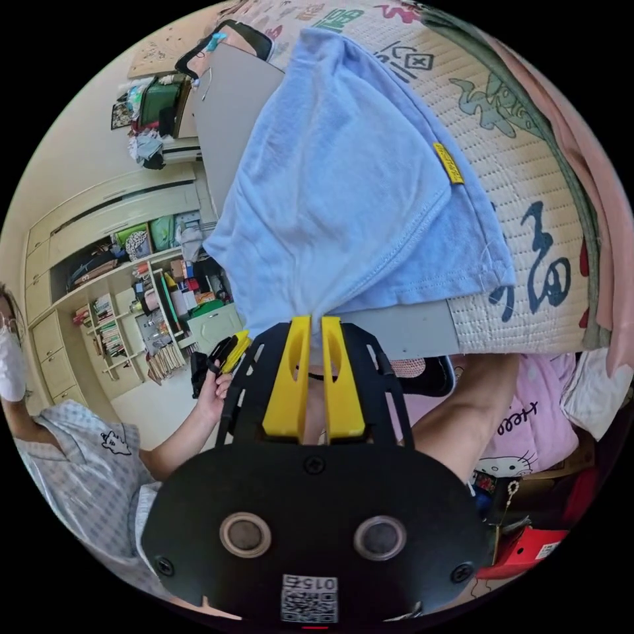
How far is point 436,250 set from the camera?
0.166 m

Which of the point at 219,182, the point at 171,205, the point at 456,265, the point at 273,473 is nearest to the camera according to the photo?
the point at 273,473

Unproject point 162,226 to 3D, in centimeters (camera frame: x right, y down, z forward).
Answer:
(-210.5, -129.8, 181.7)

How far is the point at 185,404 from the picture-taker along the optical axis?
7.665 feet

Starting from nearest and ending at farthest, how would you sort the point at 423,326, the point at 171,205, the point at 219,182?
the point at 423,326
the point at 219,182
the point at 171,205

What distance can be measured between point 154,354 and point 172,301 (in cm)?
79.0

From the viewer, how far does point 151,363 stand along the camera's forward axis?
1755mm

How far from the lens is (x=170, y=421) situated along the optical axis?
207.8cm

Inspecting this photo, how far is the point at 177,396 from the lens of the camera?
227.0cm

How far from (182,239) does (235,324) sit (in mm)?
1312

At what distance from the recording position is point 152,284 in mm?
1749

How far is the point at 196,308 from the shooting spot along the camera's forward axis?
231.3cm

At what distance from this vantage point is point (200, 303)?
2384mm

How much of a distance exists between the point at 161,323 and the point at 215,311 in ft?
2.536

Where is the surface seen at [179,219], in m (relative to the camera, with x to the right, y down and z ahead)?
(-1.973, -1.466, 1.992)

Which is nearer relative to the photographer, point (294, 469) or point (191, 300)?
point (294, 469)

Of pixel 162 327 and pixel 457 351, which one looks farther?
pixel 162 327

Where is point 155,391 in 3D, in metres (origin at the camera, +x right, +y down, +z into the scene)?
(-2.369, 1.006, 2.001)

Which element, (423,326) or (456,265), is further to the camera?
(423,326)

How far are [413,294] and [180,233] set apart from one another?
7.201ft

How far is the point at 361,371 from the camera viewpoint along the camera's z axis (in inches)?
3.23

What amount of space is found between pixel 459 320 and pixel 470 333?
2.2 cm

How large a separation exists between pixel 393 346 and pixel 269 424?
236 millimetres
